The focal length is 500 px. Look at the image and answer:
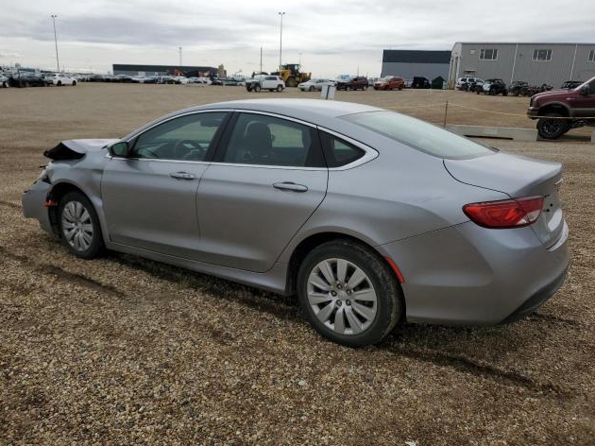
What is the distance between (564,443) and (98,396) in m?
2.44

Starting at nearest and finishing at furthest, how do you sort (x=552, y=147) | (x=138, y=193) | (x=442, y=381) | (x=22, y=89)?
(x=442, y=381), (x=138, y=193), (x=552, y=147), (x=22, y=89)

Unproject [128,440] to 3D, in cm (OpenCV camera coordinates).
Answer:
(-83, 107, 244)

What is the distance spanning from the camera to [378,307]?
10.1ft

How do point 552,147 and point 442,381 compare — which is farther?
point 552,147

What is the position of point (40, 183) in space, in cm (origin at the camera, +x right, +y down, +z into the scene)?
(-260, -40, 501)

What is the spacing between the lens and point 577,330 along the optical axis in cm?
357

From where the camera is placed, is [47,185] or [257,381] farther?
[47,185]

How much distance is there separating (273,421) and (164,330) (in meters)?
1.26

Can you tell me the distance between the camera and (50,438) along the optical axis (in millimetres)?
2437

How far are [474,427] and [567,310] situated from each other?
5.94 ft

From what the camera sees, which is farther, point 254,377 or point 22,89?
point 22,89

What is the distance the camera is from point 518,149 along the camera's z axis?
1319 cm

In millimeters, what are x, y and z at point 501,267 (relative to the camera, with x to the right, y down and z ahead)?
(1125, 247, 2733)

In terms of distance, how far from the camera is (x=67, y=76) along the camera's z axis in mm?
58760

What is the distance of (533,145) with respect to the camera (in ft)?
47.7

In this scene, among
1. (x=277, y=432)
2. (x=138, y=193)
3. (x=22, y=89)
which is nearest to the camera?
(x=277, y=432)

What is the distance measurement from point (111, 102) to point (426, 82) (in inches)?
1766

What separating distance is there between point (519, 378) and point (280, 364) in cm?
145

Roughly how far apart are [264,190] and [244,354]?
1.11m

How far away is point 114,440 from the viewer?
2.44 metres

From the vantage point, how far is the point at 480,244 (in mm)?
2729

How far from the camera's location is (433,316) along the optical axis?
2.95 metres
